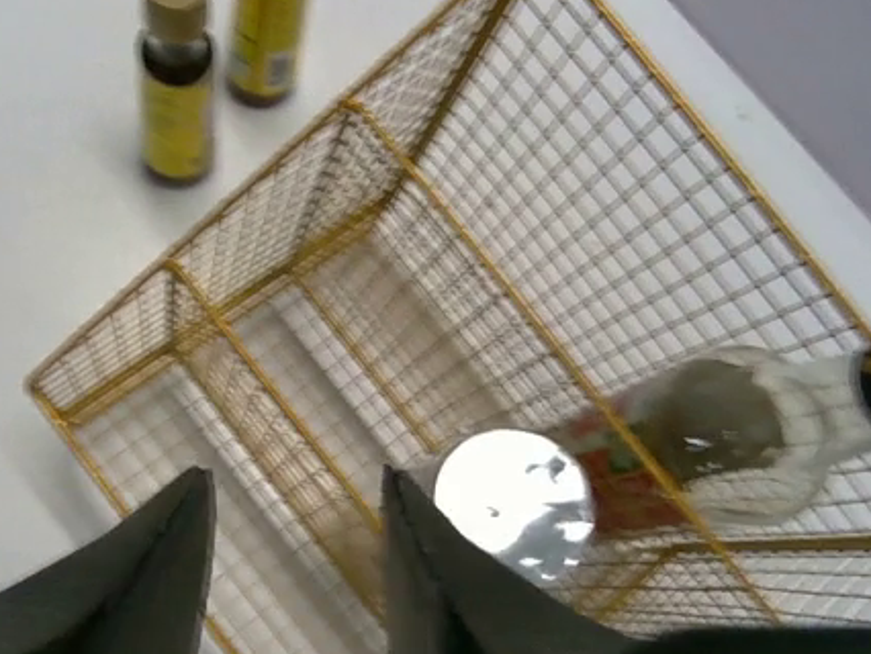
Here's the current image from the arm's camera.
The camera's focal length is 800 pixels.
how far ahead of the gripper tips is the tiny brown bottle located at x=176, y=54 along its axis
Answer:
0.264m along the approach axis.
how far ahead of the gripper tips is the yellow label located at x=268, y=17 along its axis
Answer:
0.331m along the approach axis.
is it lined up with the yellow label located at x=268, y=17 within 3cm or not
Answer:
Nope.
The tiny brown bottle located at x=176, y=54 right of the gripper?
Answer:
Nope.
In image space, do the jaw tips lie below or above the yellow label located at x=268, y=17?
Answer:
The jaw tips appear below the yellow label located at x=268, y=17 in the shot.
